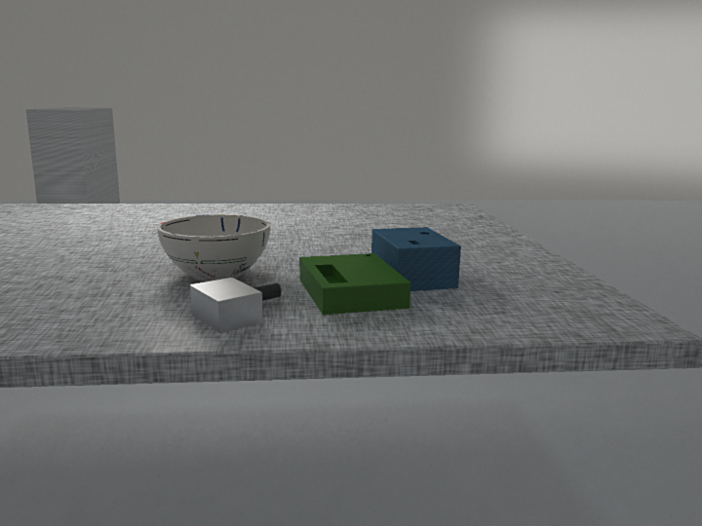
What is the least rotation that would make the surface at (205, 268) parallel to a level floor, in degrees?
52

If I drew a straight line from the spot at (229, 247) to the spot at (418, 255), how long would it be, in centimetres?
22

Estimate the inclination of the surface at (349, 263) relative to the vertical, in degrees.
90

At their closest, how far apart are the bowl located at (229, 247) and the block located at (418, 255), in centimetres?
14

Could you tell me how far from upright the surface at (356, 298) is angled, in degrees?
0

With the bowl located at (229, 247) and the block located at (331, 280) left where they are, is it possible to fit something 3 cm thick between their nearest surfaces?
yes

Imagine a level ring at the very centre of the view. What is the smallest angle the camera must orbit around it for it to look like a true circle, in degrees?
75

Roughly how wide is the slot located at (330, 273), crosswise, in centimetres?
2

